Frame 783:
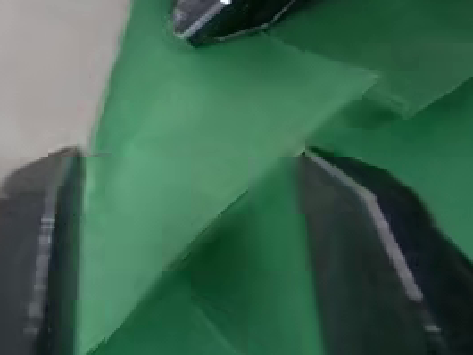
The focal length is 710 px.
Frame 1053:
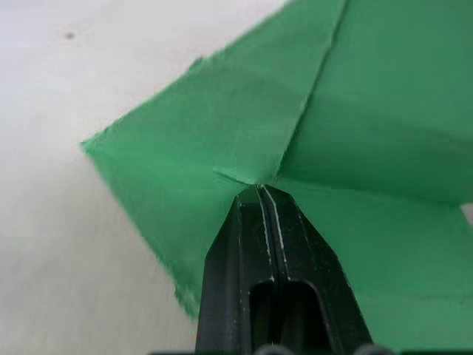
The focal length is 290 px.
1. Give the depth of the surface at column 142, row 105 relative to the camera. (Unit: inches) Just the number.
4.6
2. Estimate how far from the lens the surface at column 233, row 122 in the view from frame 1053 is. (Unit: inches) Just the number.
4.1
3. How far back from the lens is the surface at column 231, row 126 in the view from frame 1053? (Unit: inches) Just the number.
4.1
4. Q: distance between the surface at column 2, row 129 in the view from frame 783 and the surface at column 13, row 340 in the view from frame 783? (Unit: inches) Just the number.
3.3
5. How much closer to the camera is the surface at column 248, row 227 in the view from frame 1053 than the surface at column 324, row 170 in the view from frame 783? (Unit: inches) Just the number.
1.0
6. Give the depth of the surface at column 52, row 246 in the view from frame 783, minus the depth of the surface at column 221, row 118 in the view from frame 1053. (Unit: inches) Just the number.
-1.4
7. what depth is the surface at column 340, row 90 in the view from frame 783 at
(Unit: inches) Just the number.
4.9
